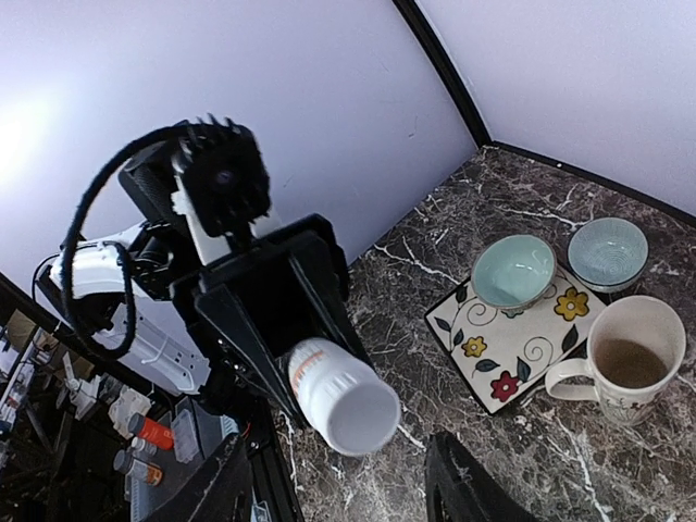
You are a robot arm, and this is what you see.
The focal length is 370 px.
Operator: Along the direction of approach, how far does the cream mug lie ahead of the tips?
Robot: around 6.3 inches
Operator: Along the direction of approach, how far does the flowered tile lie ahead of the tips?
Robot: around 11.7 inches
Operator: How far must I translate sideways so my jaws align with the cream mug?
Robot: right: 11.4 inches
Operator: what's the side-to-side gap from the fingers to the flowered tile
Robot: right: 8.5 inches
